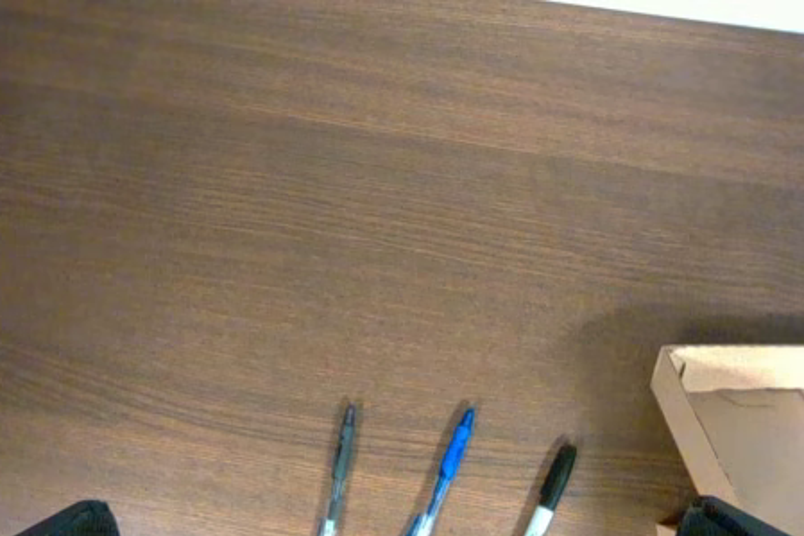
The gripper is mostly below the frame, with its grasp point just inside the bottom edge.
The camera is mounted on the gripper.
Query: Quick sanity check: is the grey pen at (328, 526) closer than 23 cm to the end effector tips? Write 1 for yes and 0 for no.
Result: 0
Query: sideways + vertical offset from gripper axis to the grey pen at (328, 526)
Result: left 5.7 cm, then down 25.6 cm
